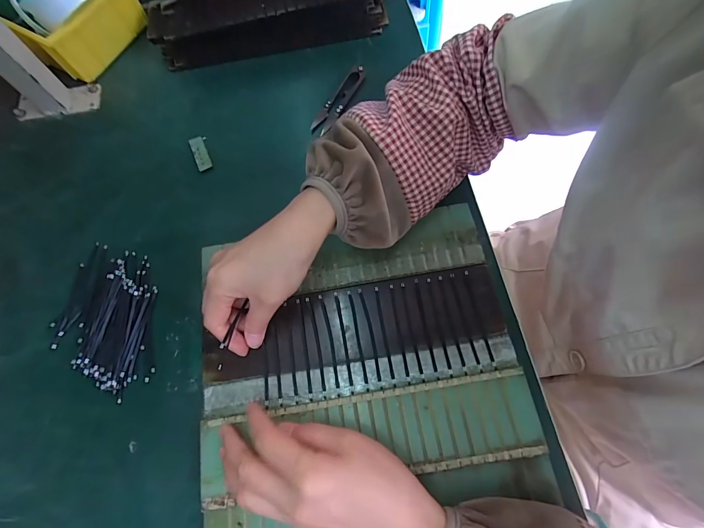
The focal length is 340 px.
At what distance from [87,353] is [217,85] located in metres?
0.325

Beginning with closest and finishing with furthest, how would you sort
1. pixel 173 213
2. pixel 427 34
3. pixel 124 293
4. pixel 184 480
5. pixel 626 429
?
1. pixel 626 429
2. pixel 184 480
3. pixel 124 293
4. pixel 173 213
5. pixel 427 34

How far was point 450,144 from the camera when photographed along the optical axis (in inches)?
11.53

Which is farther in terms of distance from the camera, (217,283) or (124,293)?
(124,293)

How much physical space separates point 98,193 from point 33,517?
29.8 centimetres

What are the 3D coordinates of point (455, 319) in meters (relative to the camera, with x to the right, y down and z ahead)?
(0.092, 0.049, 0.307)

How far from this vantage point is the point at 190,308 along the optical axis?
32.8 centimetres

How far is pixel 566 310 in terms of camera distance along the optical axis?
309 mm

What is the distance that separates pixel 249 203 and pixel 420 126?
0.189 metres

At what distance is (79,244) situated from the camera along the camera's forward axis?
35.4 cm

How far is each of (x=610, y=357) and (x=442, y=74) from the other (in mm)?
260

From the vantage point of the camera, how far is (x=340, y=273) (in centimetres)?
32.7

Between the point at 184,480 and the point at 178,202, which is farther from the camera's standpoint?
the point at 178,202

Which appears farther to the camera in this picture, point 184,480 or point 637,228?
point 184,480

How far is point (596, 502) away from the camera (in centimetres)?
36.5

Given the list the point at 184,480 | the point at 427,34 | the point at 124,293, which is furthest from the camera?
the point at 427,34

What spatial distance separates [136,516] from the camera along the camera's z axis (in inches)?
10.72

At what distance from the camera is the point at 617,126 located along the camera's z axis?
0.218 metres

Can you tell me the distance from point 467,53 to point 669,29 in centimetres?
13.7

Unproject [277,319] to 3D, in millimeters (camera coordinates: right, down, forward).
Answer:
(-67, 50, 309)

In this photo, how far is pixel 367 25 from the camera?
1.386 feet

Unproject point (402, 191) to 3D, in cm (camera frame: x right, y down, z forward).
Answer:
(4.3, -6.1, 29.0)

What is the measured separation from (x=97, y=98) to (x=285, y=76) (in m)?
0.226
